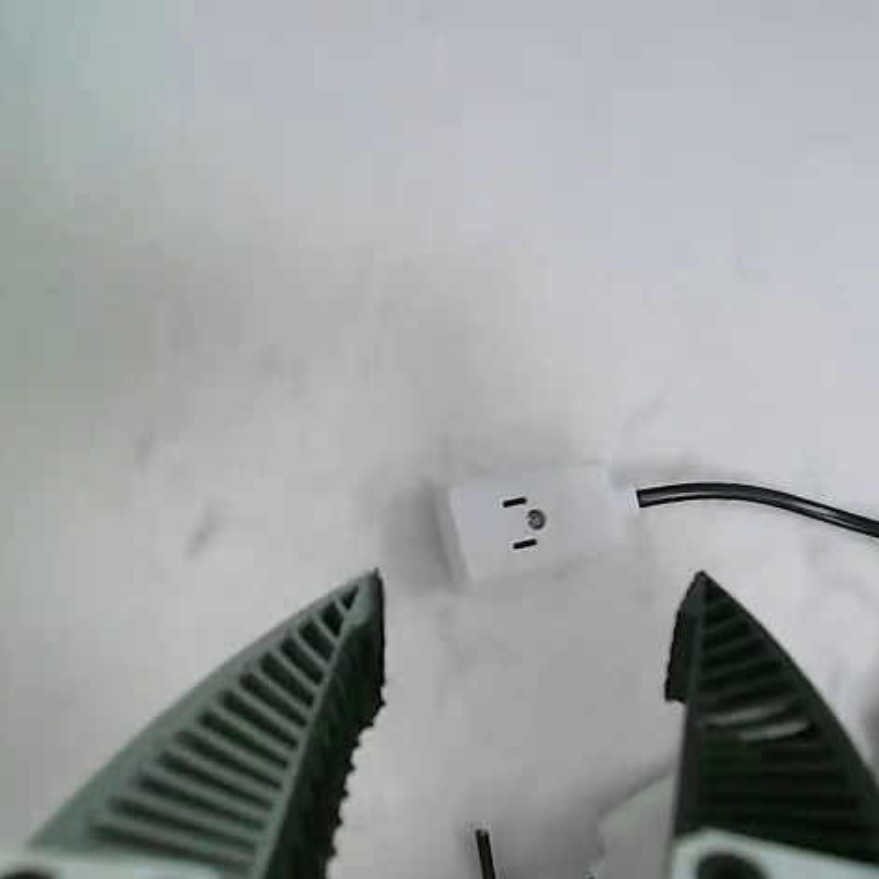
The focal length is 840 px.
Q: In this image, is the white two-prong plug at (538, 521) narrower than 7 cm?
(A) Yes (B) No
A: A
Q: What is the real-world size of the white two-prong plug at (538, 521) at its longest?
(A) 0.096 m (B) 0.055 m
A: B
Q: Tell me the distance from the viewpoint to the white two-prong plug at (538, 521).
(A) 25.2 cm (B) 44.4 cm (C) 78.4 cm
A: A
